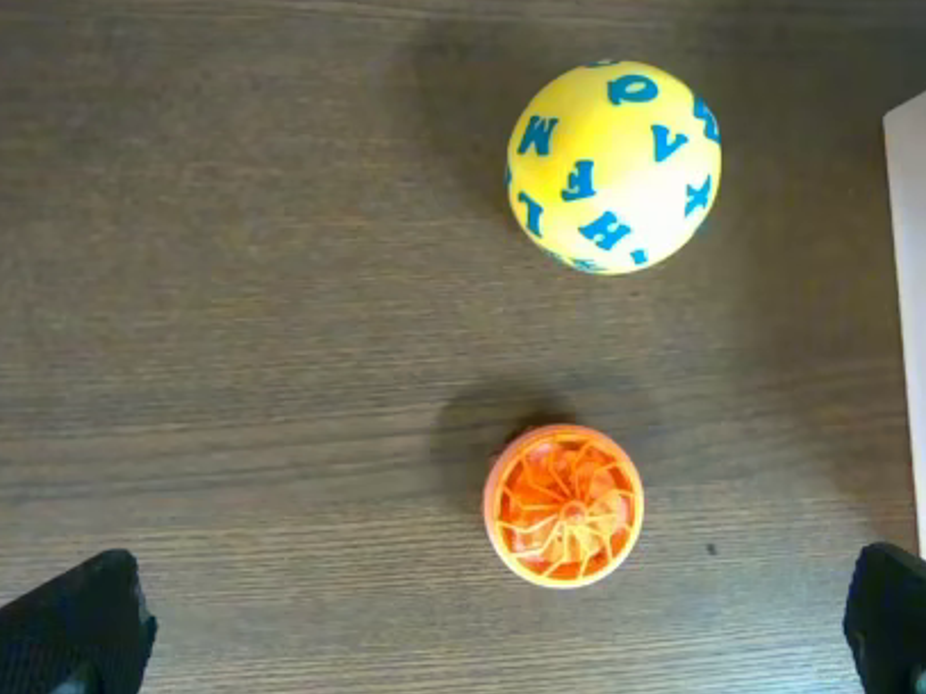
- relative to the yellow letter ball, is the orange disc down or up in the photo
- Down.
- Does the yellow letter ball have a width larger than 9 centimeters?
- No.
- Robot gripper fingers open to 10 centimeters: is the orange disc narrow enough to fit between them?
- Yes.
